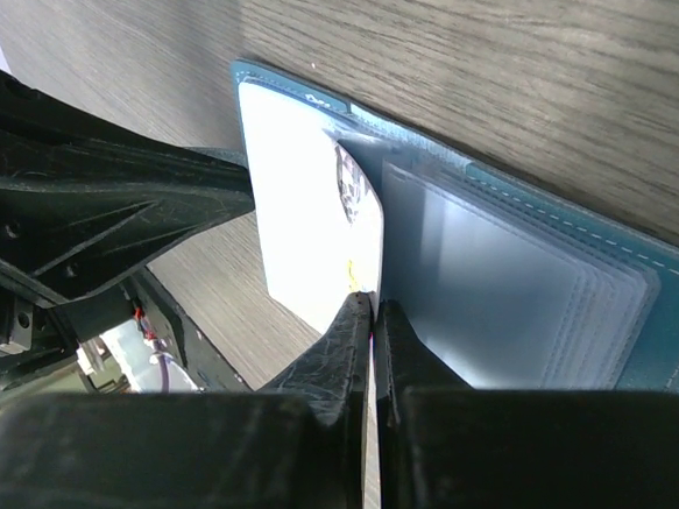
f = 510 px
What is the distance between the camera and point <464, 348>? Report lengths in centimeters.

13.6 centimeters, roughly.

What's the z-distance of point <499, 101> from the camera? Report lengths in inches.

It's roughly 4.1 inches from the lens.

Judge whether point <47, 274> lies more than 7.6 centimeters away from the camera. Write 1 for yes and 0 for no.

1

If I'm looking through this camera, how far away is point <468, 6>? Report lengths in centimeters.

Maybe 10.0 centimeters.

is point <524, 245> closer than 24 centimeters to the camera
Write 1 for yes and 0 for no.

1

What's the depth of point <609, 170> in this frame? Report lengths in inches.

Depth: 3.6 inches.

